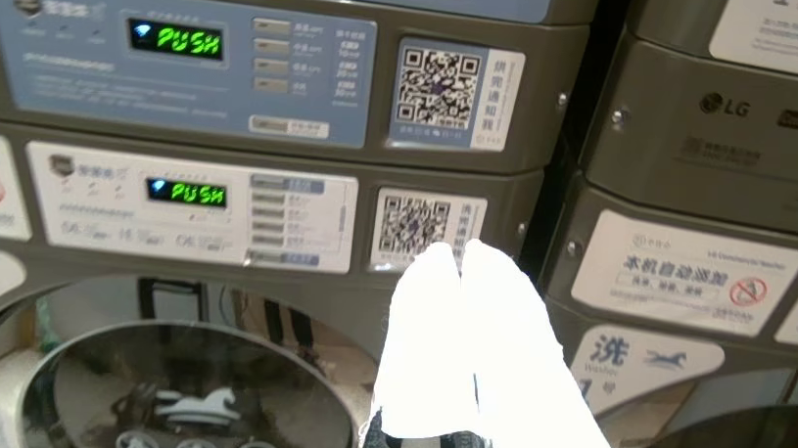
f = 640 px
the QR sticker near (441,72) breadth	62mm
